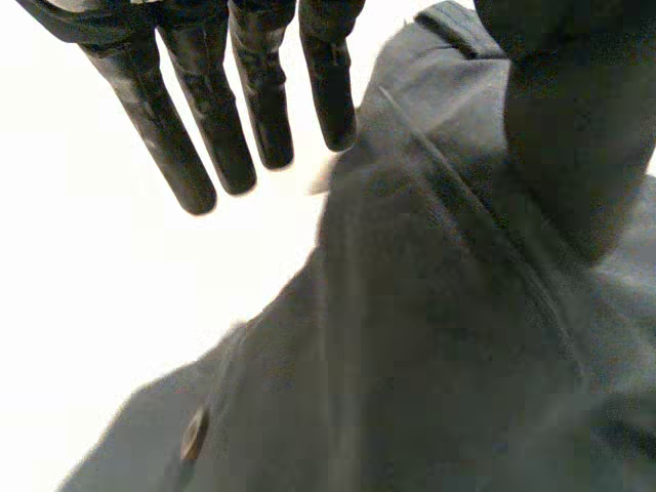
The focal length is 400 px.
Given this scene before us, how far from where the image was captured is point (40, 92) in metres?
0.697

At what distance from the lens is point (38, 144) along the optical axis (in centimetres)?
68.3

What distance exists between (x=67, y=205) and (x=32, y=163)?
0.276 feet

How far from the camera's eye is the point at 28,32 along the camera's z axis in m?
0.695

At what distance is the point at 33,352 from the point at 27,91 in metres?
0.457

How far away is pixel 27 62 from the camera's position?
68.7 cm

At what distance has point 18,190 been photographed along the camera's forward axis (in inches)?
25.55

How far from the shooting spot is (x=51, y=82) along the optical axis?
71.4 centimetres

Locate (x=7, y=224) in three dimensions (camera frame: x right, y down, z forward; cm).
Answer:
(-50.8, -3.9, 63.1)

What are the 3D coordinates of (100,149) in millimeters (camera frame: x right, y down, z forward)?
(-440, -194, 771)

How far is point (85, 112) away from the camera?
2.482 ft

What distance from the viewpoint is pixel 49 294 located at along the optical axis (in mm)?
664

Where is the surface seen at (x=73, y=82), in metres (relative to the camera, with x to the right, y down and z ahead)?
(-0.478, -0.312, 0.745)

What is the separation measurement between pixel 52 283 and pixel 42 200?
0.142 m

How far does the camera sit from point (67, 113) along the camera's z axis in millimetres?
729
